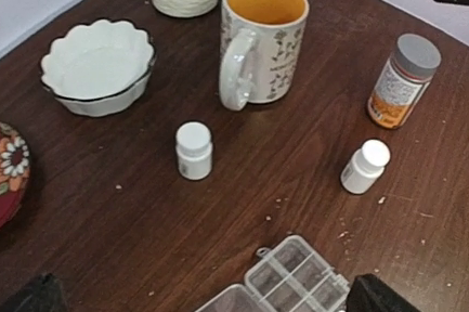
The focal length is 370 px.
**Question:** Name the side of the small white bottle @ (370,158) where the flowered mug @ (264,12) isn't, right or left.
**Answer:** Right

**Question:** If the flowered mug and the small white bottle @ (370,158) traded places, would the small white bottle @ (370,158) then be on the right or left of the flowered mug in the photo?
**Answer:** Left

